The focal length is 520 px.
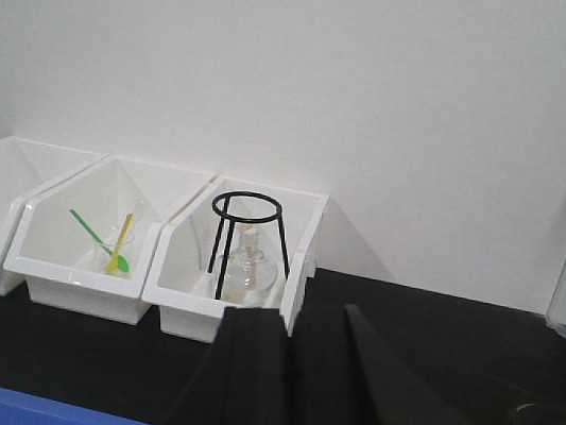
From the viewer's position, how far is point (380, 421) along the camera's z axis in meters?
0.073

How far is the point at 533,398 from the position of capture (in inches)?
21.94

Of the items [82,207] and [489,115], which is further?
[82,207]

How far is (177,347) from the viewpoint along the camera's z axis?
56.5 centimetres

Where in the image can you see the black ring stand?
(228, 244)

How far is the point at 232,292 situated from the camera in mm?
601

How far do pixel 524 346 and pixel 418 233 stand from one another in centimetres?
18.4

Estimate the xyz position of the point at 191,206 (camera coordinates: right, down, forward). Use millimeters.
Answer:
(-108, -7, 629)

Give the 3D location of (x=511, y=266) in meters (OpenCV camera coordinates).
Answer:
(0.300, 0.071, 0.696)

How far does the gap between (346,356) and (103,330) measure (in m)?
0.533

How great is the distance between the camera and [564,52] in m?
0.592

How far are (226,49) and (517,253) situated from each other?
0.457m

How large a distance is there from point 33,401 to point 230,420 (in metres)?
0.428

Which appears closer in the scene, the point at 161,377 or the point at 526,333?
the point at 161,377

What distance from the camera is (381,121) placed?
662 millimetres

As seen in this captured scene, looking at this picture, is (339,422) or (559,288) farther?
(559,288)

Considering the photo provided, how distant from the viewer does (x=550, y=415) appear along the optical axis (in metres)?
0.537

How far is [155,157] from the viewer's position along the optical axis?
0.749 m
